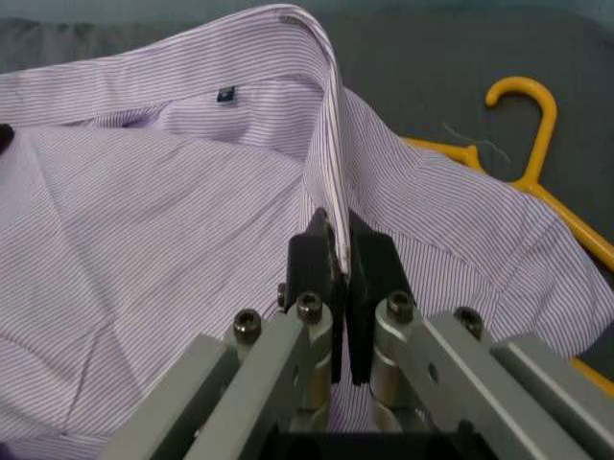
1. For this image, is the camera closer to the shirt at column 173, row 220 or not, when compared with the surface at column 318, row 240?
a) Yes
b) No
b
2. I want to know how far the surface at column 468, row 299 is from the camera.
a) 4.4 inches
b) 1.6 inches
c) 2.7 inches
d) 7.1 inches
d
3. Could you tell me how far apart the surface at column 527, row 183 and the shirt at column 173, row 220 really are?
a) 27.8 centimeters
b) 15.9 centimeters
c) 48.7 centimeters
a
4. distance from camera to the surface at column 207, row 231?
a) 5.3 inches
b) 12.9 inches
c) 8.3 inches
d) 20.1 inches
c
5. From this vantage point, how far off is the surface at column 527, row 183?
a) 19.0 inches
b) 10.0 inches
b
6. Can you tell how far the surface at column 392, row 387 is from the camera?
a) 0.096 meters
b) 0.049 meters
a
